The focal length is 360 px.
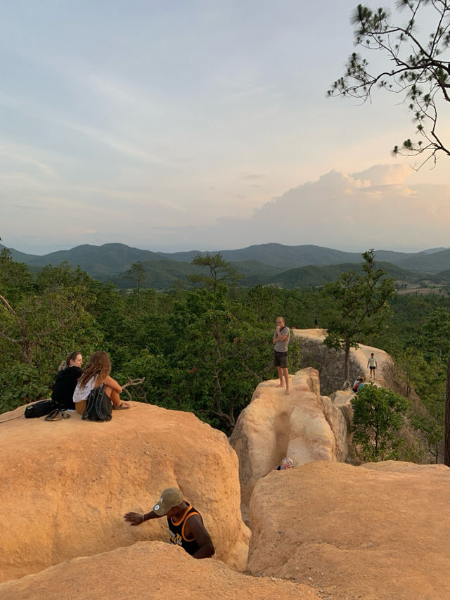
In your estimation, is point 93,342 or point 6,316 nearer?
point 6,316

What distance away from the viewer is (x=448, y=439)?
34.5 feet

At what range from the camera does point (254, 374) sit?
18.8 m

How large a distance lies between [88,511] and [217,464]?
7.50 feet

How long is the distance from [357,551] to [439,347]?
45462 millimetres

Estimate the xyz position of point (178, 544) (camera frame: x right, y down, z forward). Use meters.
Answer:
(-0.61, 3.21, 4.66)

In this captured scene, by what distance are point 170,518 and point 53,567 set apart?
1.40 meters

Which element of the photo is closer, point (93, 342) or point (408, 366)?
point (93, 342)

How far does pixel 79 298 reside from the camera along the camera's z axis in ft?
42.8

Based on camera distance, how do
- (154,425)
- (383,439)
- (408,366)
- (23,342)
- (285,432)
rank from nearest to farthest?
(154,425), (23,342), (285,432), (383,439), (408,366)

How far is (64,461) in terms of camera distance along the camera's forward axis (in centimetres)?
555

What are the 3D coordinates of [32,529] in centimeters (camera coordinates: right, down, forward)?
(-268, 319, 495)

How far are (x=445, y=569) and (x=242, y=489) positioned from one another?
9500 mm

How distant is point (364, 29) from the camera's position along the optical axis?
11.2 meters

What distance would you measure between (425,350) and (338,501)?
1725 inches

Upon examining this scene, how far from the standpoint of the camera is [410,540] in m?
4.56

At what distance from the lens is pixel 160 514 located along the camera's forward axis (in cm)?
460

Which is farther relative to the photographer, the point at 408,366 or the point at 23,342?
the point at 408,366

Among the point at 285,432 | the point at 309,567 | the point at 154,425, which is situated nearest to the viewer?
the point at 309,567

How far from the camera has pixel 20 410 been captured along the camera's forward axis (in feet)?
26.1

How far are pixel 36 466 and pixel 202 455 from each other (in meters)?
2.70

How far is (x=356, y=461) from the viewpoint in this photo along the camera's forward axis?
741 inches

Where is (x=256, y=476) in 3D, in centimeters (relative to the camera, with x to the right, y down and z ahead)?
(110, 623, 1254)
